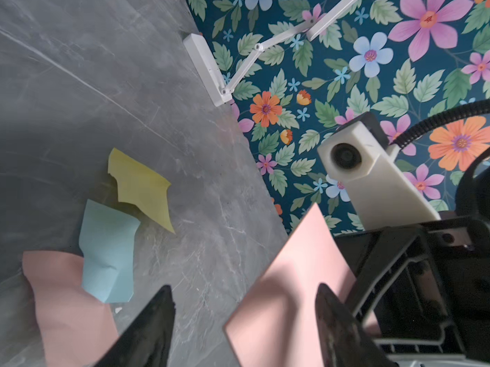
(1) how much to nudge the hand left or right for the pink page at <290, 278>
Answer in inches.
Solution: Right 0.7in
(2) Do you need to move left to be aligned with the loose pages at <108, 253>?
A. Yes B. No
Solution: A
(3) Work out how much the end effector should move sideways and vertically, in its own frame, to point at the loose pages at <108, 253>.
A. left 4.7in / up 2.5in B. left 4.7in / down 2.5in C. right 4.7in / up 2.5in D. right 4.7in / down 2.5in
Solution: B
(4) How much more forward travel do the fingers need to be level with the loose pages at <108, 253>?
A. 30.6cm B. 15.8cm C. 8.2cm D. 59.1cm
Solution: C
